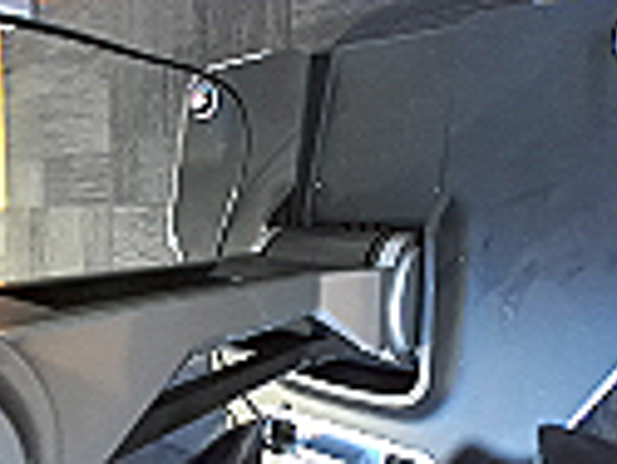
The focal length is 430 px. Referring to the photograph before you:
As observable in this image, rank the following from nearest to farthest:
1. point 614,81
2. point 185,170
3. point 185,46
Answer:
point 614,81, point 185,170, point 185,46

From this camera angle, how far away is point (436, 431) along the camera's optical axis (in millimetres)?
435

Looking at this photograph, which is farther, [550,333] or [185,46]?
[185,46]

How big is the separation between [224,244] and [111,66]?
2.805 ft

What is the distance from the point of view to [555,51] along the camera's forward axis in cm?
40.2

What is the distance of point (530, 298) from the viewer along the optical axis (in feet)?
1.302

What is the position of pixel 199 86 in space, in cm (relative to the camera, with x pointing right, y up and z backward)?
(-16.2, 21.9, -66.1)

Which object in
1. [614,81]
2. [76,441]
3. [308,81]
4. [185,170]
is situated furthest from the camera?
[185,170]

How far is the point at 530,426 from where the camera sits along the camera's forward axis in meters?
0.389

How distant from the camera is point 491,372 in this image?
0.411 meters

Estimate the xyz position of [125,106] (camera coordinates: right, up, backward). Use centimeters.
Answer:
(-48.1, 33.4, -117.6)

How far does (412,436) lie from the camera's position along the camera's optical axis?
0.448 meters

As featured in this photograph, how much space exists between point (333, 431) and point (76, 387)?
14.90 inches

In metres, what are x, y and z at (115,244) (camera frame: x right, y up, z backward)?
(-0.525, -0.034, -1.215)

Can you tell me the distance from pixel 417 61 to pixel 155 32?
0.837 metres

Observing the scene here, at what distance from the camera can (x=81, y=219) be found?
1.298 m

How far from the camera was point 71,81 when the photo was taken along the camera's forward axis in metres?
1.303

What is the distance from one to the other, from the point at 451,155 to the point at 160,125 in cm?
85.6

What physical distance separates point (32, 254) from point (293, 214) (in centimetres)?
125.5

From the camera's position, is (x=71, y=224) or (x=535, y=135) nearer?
(x=535, y=135)

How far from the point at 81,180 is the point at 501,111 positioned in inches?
47.81

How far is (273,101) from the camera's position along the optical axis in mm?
595

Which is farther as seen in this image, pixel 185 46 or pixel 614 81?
pixel 185 46
